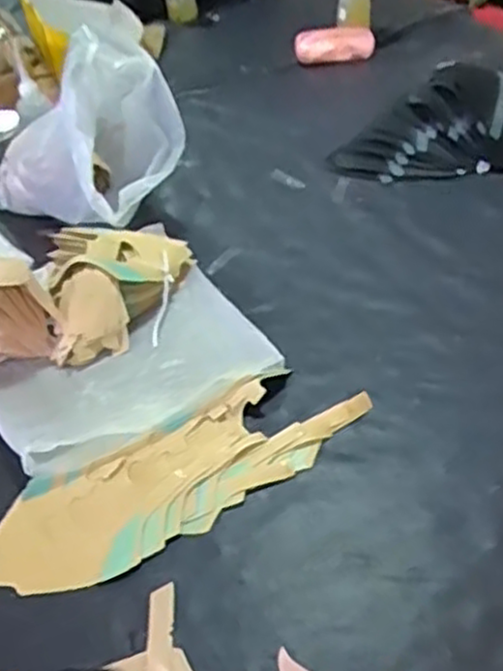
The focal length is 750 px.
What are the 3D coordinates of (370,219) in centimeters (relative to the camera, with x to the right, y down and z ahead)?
(16.1, -15.2, 103.1)

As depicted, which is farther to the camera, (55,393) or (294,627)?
(55,393)

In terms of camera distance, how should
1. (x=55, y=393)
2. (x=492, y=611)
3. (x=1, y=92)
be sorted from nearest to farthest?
(x=492, y=611)
(x=55, y=393)
(x=1, y=92)

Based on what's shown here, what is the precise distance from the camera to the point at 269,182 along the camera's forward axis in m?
1.178

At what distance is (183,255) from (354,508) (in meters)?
0.447

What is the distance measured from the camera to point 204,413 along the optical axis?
2.515 ft

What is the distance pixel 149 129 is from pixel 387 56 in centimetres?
65.4

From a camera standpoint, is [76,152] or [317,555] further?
[76,152]

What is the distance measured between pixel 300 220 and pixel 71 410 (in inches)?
17.29

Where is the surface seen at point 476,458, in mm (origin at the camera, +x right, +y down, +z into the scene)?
(212, 115, 690)

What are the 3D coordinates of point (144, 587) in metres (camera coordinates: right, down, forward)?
(-0.091, 0.213, 0.620)

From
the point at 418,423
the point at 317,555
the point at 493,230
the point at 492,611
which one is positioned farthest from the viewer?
the point at 493,230

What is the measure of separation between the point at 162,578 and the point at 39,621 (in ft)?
0.352

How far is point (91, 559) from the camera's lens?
64.4cm

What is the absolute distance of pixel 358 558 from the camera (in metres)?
0.618

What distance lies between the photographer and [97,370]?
2.821ft

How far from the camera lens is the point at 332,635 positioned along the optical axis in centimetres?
56.1

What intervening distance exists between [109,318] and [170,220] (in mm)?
252

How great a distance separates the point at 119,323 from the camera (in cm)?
87.7

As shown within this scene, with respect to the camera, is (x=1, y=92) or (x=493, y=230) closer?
(x=493, y=230)

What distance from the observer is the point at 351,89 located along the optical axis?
1.519 m

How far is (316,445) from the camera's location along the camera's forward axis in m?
0.719

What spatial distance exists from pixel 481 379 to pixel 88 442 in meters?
0.405
